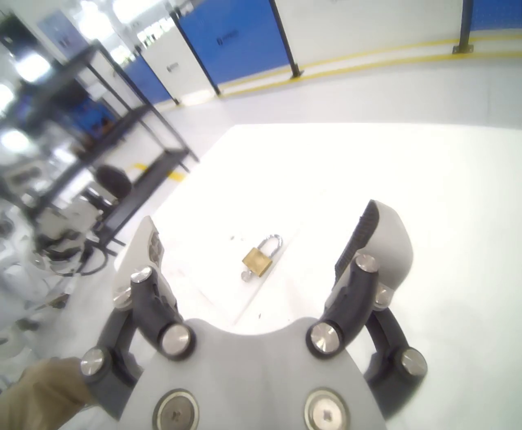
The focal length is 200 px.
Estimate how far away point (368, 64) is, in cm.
159.5
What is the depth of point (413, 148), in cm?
33.0
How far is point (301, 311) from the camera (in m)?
0.265
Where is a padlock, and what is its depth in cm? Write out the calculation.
Location: (258, 263)
Opposite edges: (242, 279), (279, 236)
Size in the image = √((279 − 242)² + (279 − 236)²) = 57 px
Physical size ≈ 9.8 cm
Depth = focal length × physical size ÷ size in the image = 200 × 9.8 ÷ 57 = 34.4 cm
